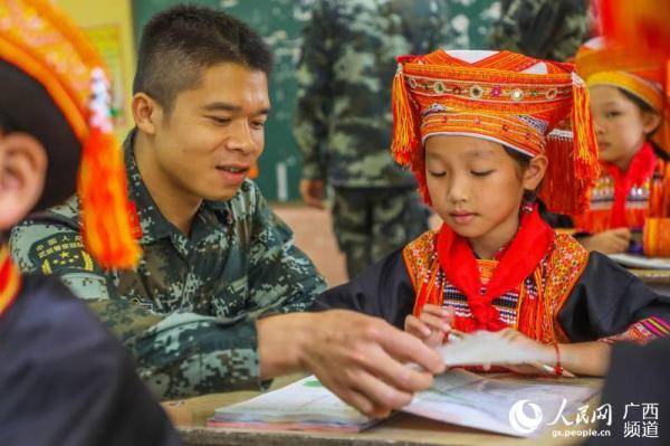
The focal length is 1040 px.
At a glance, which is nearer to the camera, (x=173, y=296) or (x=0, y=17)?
(x=0, y=17)

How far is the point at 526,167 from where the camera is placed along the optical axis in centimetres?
215

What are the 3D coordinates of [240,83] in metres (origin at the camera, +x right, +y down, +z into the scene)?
(-0.20, -0.30, 2.24)

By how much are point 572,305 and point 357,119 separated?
8.18 ft

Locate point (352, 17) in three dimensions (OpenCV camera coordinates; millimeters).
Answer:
(72, -851, 4316)

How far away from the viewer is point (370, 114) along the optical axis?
4379 mm

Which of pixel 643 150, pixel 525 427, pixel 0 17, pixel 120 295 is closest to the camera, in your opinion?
pixel 0 17

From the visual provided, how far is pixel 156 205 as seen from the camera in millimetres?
2256

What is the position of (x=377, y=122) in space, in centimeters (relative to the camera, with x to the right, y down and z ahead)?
(18, -42, 439)

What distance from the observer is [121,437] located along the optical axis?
1.05 metres

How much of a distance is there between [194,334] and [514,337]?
0.54 m

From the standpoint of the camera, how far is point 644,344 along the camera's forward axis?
41.2 inches

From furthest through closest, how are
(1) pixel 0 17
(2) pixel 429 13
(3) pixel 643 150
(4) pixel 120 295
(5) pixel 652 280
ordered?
(2) pixel 429 13
(3) pixel 643 150
(5) pixel 652 280
(4) pixel 120 295
(1) pixel 0 17

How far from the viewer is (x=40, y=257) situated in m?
1.93

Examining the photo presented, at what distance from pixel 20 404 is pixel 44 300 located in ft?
0.40

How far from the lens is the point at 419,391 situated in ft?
4.99

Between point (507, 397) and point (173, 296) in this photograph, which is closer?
point (507, 397)

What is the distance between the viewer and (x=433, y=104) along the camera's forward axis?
2.12 m

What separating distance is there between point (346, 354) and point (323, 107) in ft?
10.3

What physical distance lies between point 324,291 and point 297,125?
235 centimetres

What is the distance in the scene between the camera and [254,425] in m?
1.58

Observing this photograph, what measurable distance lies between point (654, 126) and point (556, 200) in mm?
1465
